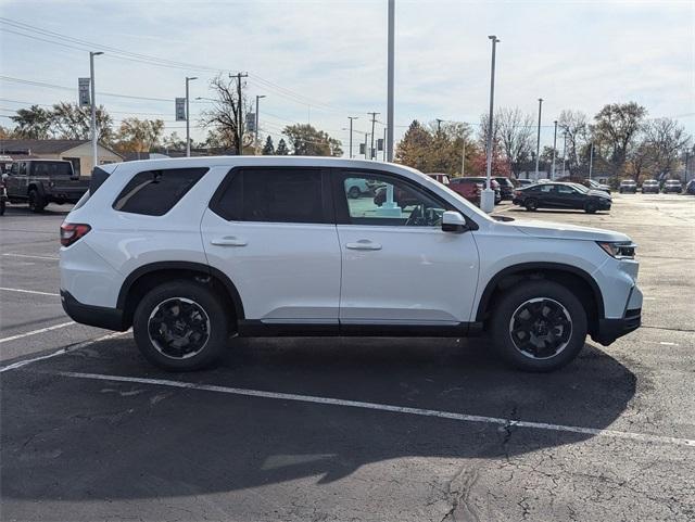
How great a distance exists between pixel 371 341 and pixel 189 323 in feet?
6.66

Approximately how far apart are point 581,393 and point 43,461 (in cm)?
396

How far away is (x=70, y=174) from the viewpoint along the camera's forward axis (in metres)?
25.5

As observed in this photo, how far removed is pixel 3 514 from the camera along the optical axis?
319 cm

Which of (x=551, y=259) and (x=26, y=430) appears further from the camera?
(x=551, y=259)

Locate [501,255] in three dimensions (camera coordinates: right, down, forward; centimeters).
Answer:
(130, -5, 519)

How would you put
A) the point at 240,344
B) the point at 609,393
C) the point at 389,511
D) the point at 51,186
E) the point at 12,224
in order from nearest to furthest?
the point at 389,511 < the point at 609,393 < the point at 240,344 < the point at 12,224 < the point at 51,186

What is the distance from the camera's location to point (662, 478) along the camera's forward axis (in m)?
3.60

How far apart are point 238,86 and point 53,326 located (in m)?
52.0

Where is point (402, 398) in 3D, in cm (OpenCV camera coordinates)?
(43, 109, 485)

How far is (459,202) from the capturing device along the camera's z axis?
5.32 m

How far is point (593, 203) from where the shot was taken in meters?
31.3

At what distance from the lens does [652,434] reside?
13.8 ft

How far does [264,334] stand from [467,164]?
69298mm

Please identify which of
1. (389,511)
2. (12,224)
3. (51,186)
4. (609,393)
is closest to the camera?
(389,511)

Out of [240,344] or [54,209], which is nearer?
[240,344]

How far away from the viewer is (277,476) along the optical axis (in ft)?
11.8

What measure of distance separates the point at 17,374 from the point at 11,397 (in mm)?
577

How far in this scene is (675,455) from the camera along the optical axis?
390 centimetres

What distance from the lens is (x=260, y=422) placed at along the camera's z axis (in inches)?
172

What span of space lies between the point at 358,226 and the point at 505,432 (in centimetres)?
202

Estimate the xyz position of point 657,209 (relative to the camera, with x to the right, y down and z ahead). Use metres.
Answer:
(18.58, -3.06, 36.88)

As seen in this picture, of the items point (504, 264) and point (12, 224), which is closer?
point (504, 264)
